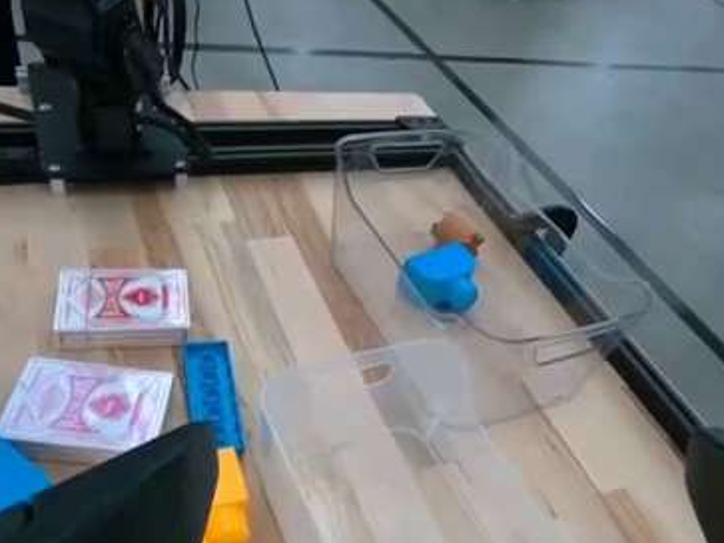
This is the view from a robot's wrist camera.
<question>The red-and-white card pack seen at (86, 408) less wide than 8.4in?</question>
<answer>yes</answer>
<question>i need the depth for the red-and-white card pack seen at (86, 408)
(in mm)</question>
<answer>409mm</answer>
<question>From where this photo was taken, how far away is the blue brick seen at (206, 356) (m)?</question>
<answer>0.465m</answer>
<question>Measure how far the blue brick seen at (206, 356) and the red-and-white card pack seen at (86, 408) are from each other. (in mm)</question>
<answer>88mm</answer>
